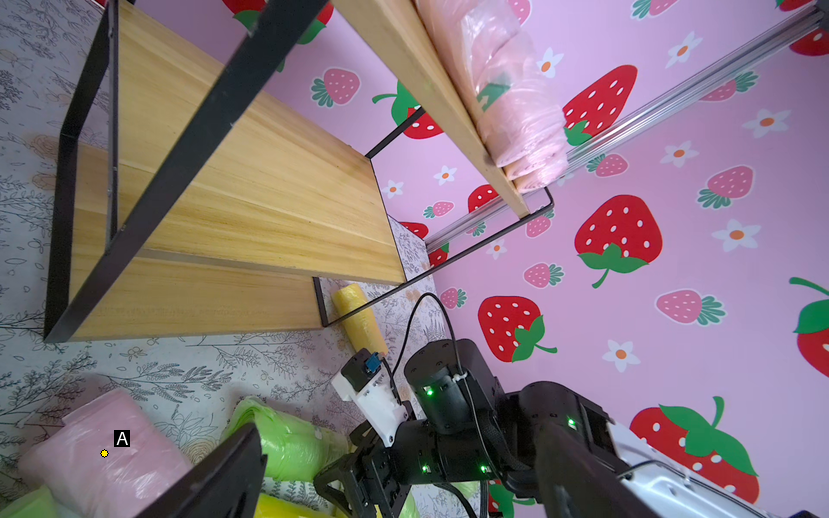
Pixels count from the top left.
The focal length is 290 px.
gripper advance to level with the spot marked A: 82 millimeters
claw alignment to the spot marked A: Left 242 millimeters, then down 141 millimeters
